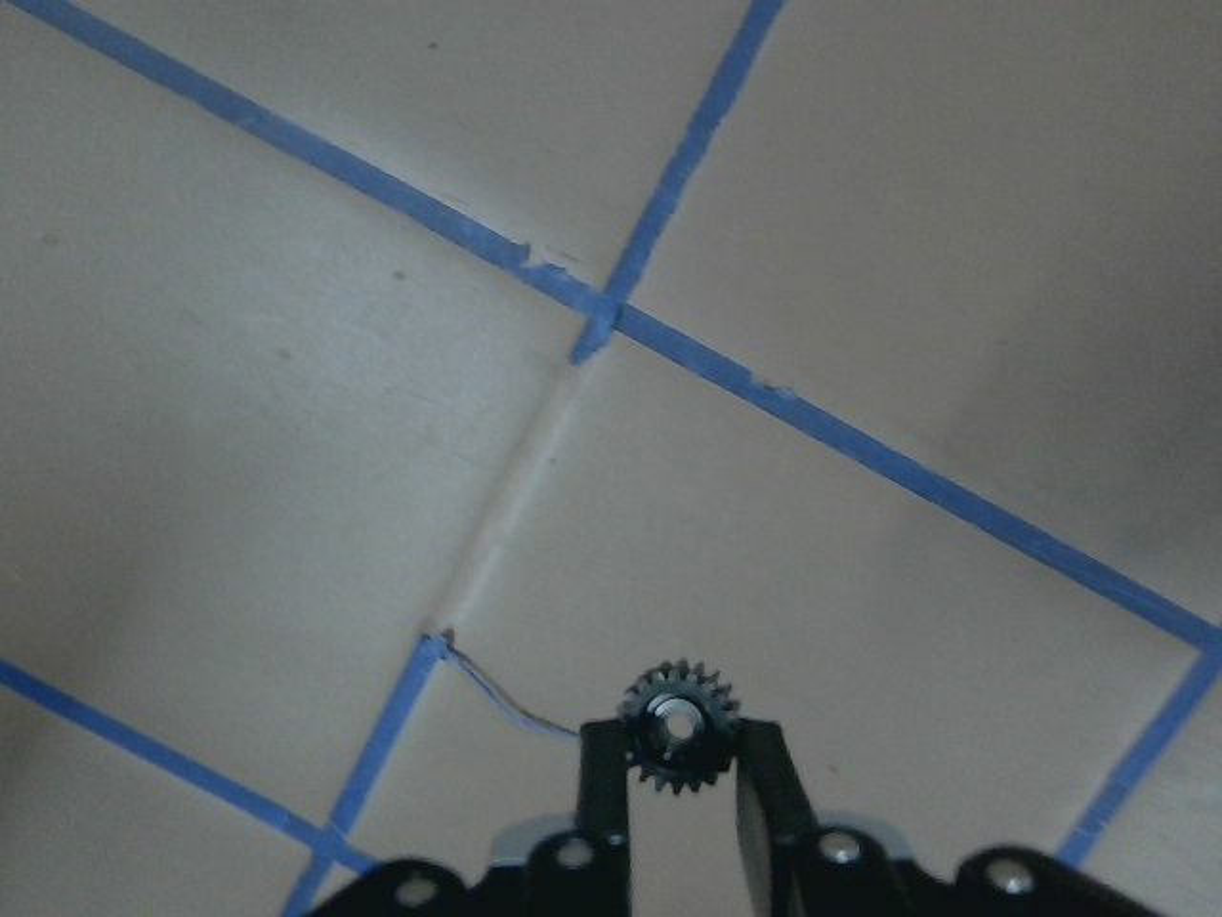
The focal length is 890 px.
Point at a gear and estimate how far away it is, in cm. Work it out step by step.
Location: (680, 717)
Endpoints: (669, 661), (695, 790)
Size in pixels = √((695 − 669)² + (790 − 661)²) = 132 px
Actual size ≈ 2.4 cm
Depth = focal length × actual size ÷ size in pixels = 890 × 2.4 ÷ 132 = 16.2 cm
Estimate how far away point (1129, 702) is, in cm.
32.1
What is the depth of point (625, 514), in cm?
32.3
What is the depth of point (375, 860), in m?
0.357
